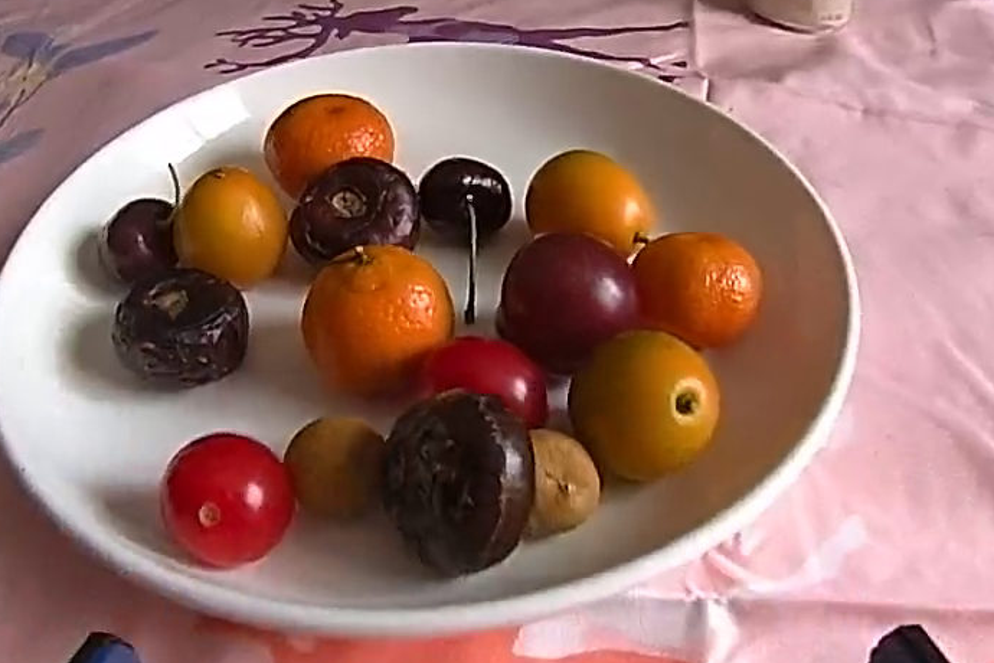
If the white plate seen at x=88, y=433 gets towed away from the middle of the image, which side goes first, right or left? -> Left.
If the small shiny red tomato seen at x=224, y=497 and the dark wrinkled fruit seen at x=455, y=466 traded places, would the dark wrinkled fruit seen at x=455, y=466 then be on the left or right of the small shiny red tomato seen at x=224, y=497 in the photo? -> Left.
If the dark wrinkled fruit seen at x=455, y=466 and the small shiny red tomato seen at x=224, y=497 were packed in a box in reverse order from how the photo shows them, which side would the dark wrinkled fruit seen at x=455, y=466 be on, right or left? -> Left.
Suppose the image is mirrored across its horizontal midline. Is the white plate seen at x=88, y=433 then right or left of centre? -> Left.
